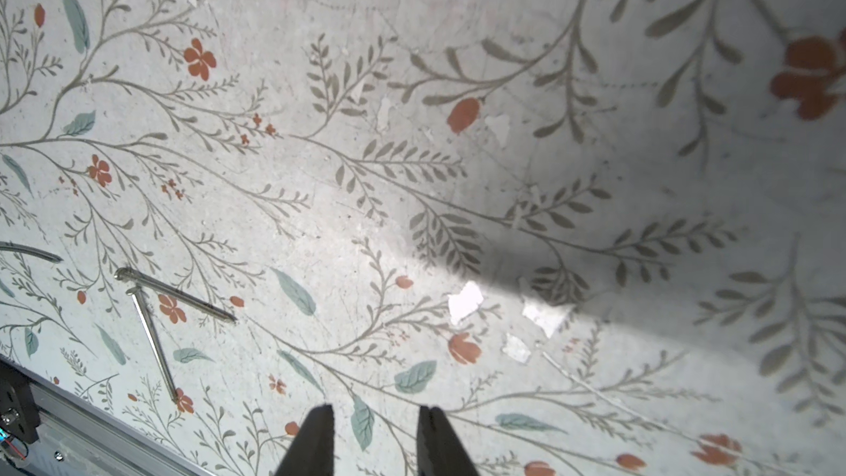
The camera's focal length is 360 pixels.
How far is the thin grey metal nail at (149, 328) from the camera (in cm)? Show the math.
Real size ≈ 7.1 cm
Endpoints: (132, 287), (178, 397)
Size in pixels = sqrt((178 - 132)^2 + (397 - 287)^2) = 119 px
Depth = focal length * real size / size in pixels = 360 * 7.1 / 119 = 21.5 cm
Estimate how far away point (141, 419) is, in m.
0.244
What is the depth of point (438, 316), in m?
0.137
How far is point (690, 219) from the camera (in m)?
0.099
